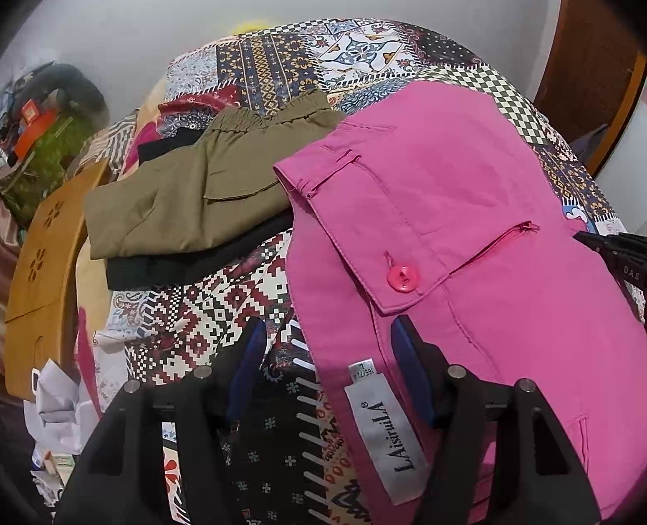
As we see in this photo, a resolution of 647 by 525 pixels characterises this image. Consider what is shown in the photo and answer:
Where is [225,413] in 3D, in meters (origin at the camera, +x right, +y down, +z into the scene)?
(-0.029, 0.045, 0.063)

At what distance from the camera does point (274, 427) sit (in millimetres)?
103

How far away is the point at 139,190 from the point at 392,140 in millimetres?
279

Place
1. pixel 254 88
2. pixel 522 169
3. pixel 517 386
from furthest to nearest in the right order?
pixel 254 88, pixel 522 169, pixel 517 386

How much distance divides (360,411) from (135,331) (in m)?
0.208

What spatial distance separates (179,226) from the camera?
8.75 inches

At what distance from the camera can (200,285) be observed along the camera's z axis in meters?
0.229

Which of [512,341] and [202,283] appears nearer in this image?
[512,341]

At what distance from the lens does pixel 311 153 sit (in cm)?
19.8

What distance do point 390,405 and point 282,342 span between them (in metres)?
0.064

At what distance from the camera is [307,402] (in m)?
0.107

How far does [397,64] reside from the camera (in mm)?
363

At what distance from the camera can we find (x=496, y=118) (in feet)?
0.711

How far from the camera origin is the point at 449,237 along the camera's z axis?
12.6cm

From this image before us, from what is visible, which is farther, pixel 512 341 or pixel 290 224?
pixel 290 224

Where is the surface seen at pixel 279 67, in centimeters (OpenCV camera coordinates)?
(-8.7, -37.1, 38.1)

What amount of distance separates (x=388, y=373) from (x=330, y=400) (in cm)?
2.8

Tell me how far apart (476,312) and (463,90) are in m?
0.272

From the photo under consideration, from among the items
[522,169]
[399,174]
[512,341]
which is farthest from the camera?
[522,169]

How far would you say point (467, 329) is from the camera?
9.8 cm

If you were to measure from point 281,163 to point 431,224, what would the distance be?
138 millimetres

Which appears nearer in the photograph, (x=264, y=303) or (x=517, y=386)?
(x=517, y=386)

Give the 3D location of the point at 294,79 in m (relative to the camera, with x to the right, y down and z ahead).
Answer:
(-0.055, -0.334, 0.380)
